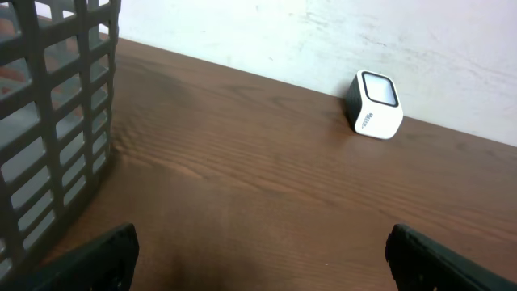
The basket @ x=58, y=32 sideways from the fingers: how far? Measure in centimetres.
Around 9.7 cm left.

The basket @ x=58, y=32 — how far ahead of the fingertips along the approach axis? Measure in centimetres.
I'd say 6.6 cm.

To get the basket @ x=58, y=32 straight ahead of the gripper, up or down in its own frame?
You'd move up.

